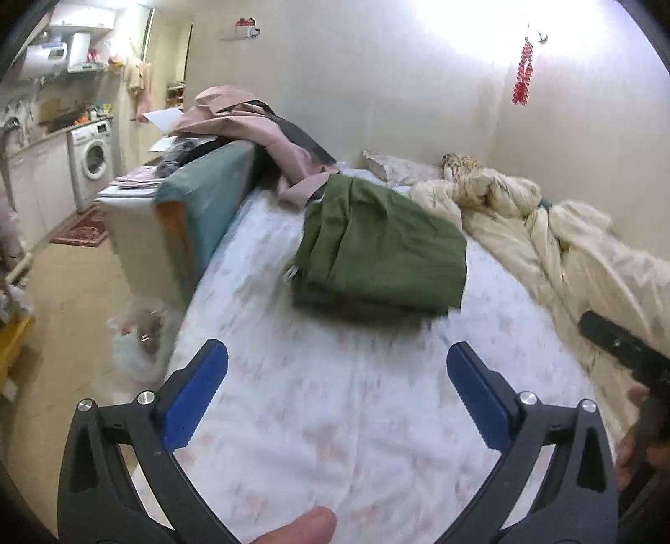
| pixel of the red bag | Can't see any red bag. |
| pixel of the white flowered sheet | (318,410) |
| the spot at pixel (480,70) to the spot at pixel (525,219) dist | 1087 mm. |
